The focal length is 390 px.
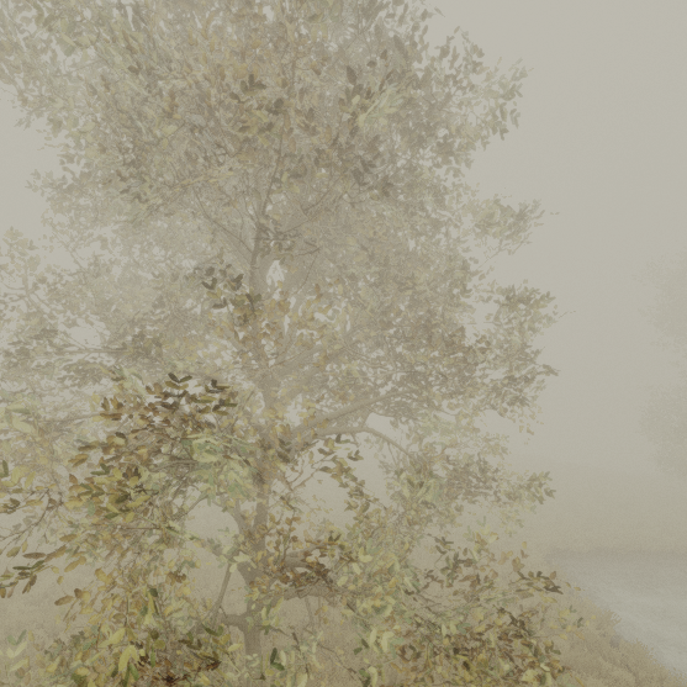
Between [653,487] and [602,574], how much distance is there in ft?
63.6

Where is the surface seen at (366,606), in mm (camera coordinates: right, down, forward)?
(282, 3227, 4752)

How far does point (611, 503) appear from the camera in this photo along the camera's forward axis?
79.9ft

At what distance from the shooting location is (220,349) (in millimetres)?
4890

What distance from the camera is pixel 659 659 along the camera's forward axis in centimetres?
1053

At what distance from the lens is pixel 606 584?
48.3ft

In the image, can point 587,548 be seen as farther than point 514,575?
Yes

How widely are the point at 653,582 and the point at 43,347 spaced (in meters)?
21.1

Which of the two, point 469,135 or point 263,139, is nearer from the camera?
point 263,139

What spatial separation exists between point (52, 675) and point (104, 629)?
2340mm

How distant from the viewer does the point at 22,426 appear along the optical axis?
13.8 feet

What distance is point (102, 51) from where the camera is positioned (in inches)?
181

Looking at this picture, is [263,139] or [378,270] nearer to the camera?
[263,139]

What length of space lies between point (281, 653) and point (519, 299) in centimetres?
690

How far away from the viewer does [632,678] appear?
8997 millimetres

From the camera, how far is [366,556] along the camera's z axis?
16.4ft

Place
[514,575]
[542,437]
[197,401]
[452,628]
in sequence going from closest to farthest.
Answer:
1. [197,401]
2. [452,628]
3. [514,575]
4. [542,437]

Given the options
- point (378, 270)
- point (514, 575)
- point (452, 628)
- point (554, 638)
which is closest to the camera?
point (452, 628)

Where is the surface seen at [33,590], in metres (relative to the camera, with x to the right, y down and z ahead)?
(-9.10, 7.25, 11.36)

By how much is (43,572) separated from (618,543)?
2362 centimetres

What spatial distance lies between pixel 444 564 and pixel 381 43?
15.7 meters

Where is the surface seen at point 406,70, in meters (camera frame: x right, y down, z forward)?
(0.87, -3.76, 5.57)

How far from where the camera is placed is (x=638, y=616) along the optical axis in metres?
12.7
